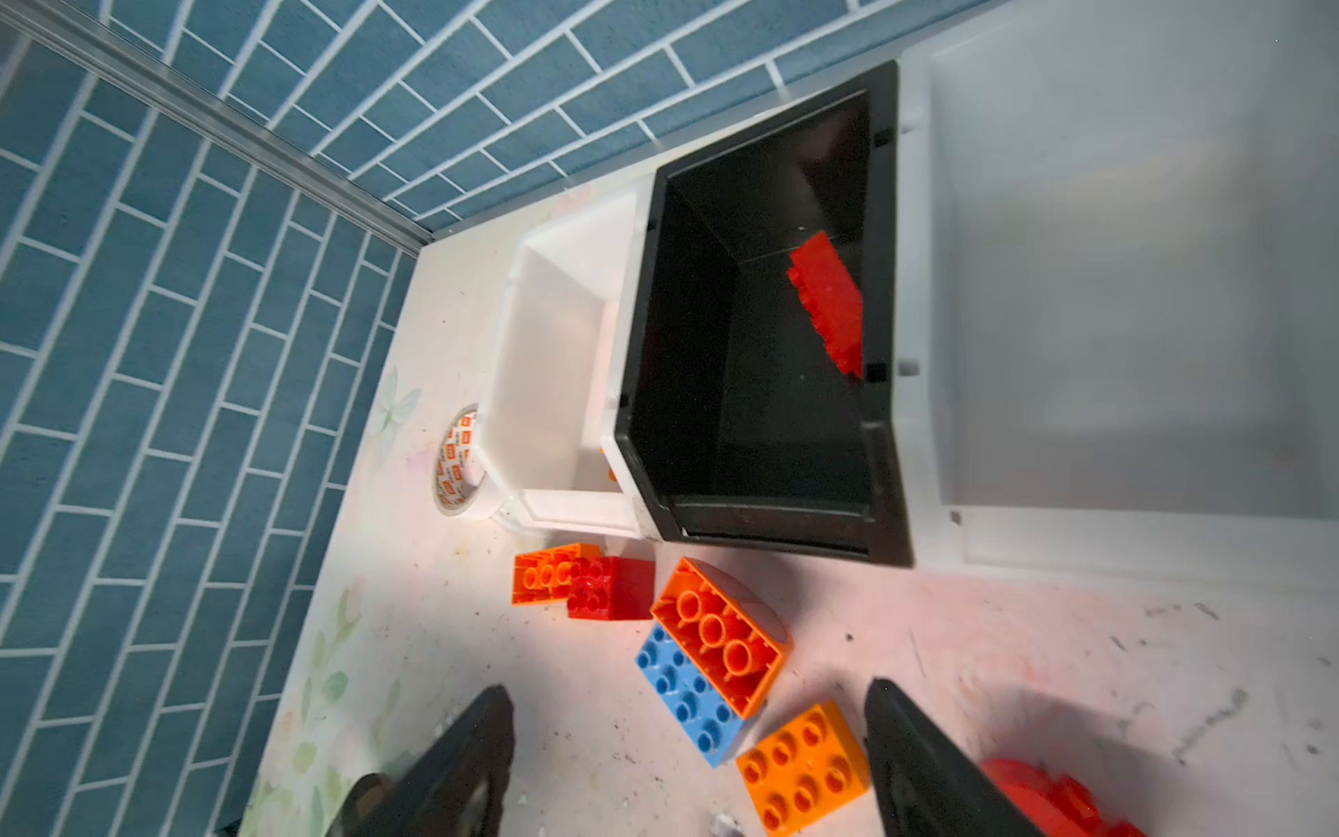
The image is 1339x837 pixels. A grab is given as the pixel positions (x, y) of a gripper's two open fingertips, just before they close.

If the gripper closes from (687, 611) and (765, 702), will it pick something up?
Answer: No

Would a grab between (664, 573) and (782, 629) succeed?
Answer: No

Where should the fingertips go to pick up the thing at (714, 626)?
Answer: [[713, 695], [773, 564]]

